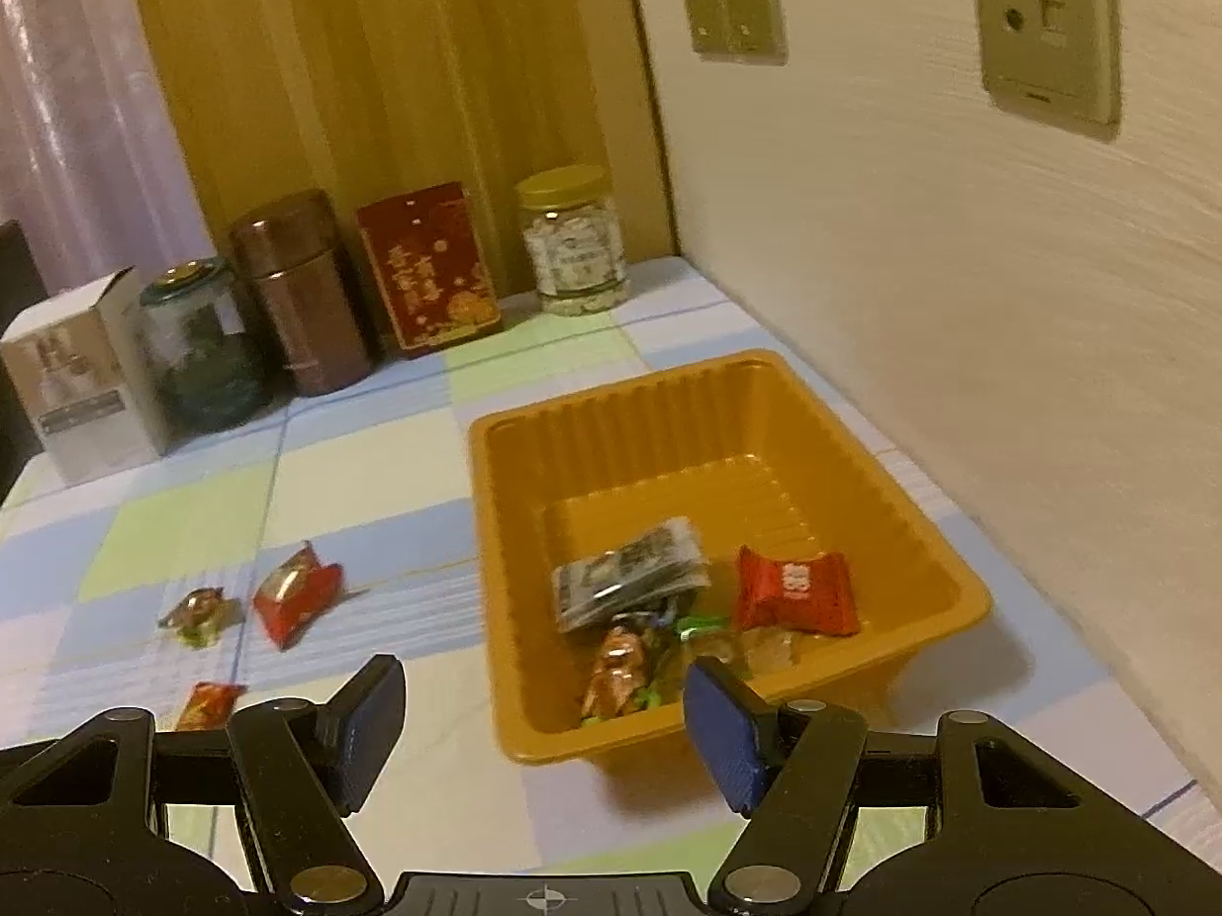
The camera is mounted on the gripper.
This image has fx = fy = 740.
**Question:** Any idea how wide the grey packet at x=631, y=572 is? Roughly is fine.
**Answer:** Approx. 3 cm.

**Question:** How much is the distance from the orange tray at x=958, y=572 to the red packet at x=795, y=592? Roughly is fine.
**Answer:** Approx. 9 cm.

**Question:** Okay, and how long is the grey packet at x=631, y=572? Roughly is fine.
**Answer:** Approx. 8 cm.

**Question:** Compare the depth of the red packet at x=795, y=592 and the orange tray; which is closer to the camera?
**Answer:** The orange tray.

